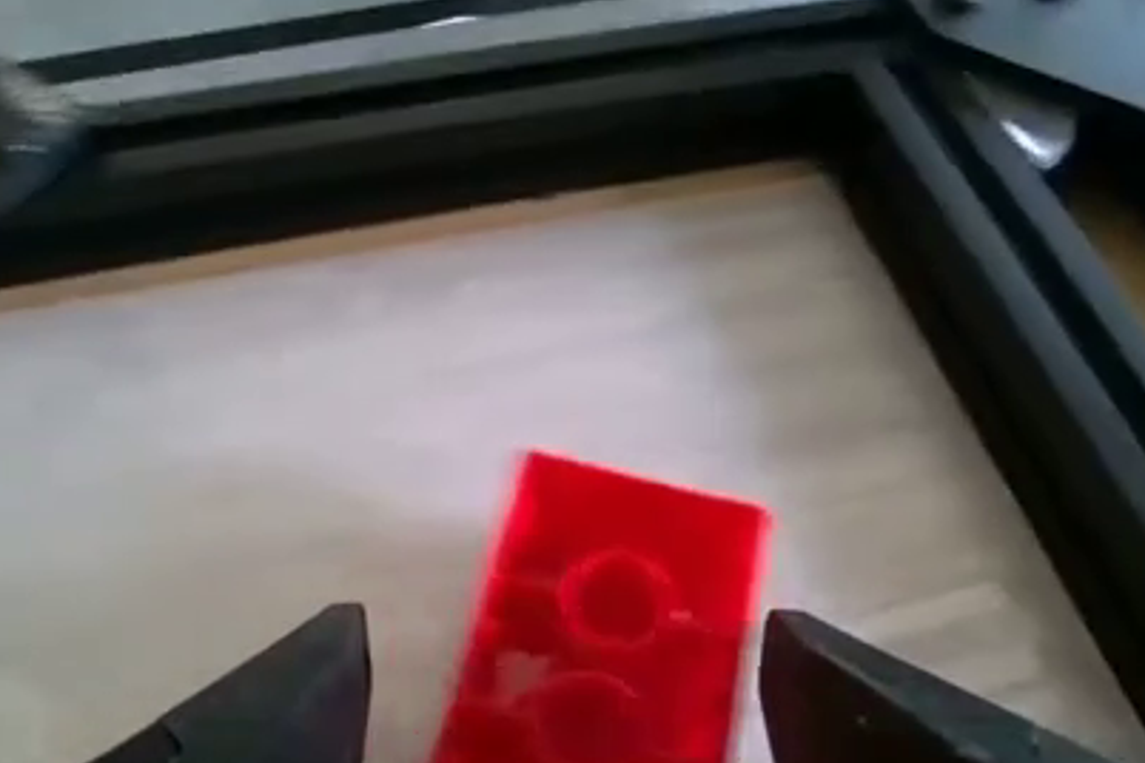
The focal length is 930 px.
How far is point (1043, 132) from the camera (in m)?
0.17
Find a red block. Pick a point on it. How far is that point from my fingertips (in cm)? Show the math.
Where the fingertips would meet: at (570, 649), depth ~ 10.9 cm
Red block: at (593, 676), depth ~ 11.5 cm
Ahead = object depth - fingertip depth = 11.5 - 10.9 = 0.6 cm
Right of the fingertips ~ 0.3 cm
Down from the fingertips ~ 0.4 cm
Straight-line distance = sqrt(ahead**2 + right**2 + down**2) = sqrt(0.6**2 + 0.3**2 + 0.4**2) = 0.8 cm
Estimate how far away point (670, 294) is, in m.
0.16
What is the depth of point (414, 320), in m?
0.16
